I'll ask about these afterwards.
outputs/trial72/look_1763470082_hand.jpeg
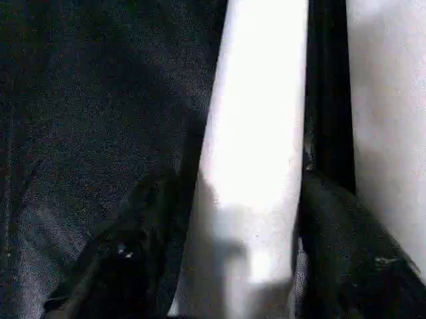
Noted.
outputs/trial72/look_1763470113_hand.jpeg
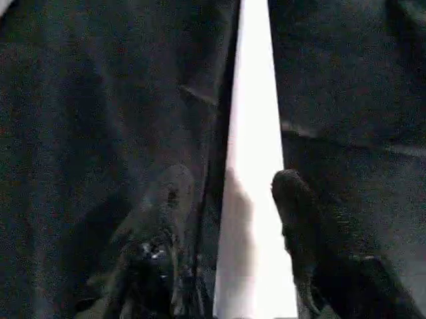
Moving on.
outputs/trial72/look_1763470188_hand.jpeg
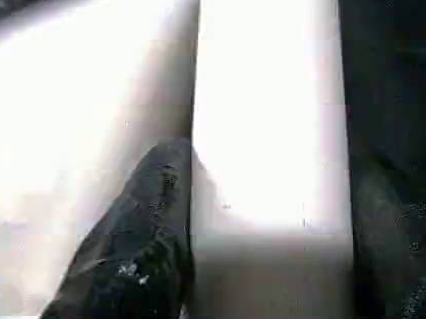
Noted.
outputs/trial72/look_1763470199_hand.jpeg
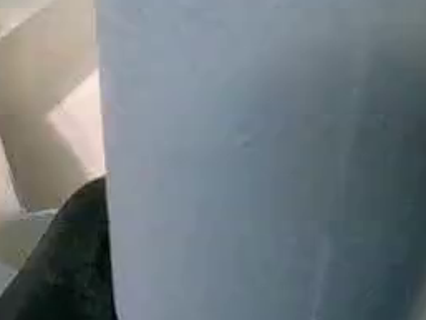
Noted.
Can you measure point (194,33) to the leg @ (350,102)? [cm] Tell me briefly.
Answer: Straight-line distance, point (194,33) to the leg @ (350,102): 1.2 cm.
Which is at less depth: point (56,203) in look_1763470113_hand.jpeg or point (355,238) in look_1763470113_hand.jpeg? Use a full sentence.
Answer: Of point (56,203) in look_1763470113_hand.jpeg and point (355,238) in look_1763470113_hand.jpeg, the one in front from the camera's view is point (355,238) in look_1763470113_hand.jpeg.
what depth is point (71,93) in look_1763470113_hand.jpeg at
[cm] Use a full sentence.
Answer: By my estimate, point (71,93) in look_1763470113_hand.jpeg is 18.5 cm from the camera.
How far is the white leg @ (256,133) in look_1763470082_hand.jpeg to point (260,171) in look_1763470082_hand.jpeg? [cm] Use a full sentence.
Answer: The distance from the white leg @ (256,133) in look_1763470082_hand.jpeg to point (260,171) in look_1763470082_hand.jpeg is 1.4 cm.
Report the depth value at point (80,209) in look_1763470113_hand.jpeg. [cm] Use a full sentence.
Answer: The z-distance from the camera to point (80,209) in look_1763470113_hand.jpeg is 14.8 cm.
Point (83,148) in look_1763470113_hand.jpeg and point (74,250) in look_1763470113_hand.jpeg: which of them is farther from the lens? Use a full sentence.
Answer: Of the two, point (83,148) in look_1763470113_hand.jpeg and point (74,250) in look_1763470113_hand.jpeg, the farther is point (83,148) in look_1763470113_hand.jpeg.
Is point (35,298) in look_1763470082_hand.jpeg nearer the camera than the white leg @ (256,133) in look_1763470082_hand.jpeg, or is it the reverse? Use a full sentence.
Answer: Of the two, point (35,298) in look_1763470082_hand.jpeg and the white leg @ (256,133) in look_1763470082_hand.jpeg, the one nearest the camera is the white leg @ (256,133) in look_1763470082_hand.jpeg.
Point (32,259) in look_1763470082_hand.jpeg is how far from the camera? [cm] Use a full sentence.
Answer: The image puts point (32,259) in look_1763470082_hand.jpeg at a depth of 12.2 cm.
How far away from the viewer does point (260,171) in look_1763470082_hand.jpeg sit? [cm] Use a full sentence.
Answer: The range from the camera to point (260,171) in look_1763470082_hand.jpeg is 8.8 cm.
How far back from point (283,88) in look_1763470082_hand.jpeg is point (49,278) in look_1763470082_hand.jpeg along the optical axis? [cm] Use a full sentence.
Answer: The depth gap between point (283,88) in look_1763470082_hand.jpeg and the farther point (49,278) in look_1763470082_hand.jpeg is 2.3 cm.
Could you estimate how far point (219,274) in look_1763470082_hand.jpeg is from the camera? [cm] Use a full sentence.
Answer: The camera is separated from point (219,274) in look_1763470082_hand.jpeg by 8.1 cm.
